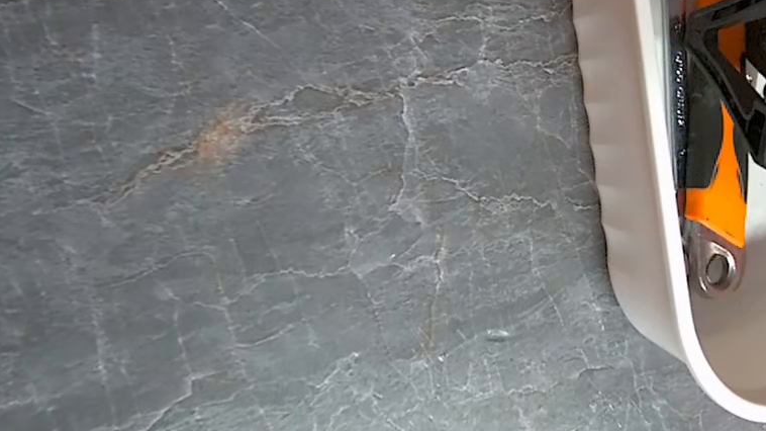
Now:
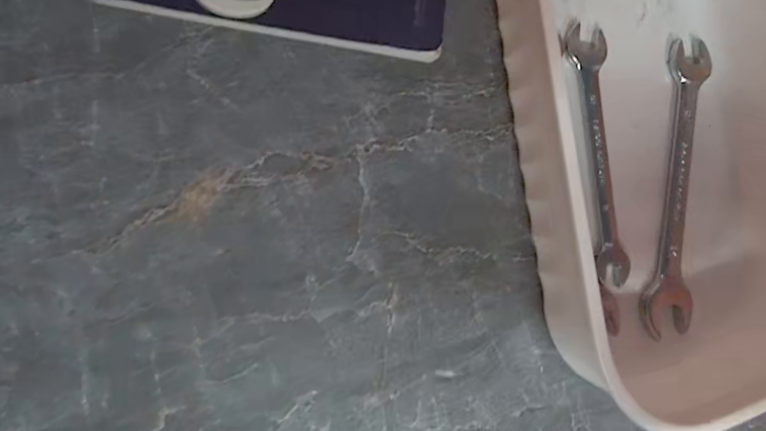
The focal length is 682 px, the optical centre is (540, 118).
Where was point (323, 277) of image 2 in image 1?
[364, 229]
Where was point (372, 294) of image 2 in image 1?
[418, 248]
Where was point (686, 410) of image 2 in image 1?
[765, 387]
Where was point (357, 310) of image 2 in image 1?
[401, 264]
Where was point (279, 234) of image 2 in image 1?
[313, 180]
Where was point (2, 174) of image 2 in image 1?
out of view
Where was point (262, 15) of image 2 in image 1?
out of view
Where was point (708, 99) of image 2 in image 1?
out of view
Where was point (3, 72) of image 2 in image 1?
out of view
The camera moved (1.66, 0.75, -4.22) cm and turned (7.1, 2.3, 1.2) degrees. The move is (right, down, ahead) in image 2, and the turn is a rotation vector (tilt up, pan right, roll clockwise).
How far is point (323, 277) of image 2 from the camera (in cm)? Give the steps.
In image 1: (364, 229)
Lens distortion: small, but non-square pixels can throw off triangulation
Depth by eye ≈ 27.6 cm
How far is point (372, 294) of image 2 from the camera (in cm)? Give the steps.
In image 1: (418, 248)
Lens distortion: small, but non-square pixels can throw off triangulation
Depth by eye ≈ 28.4 cm
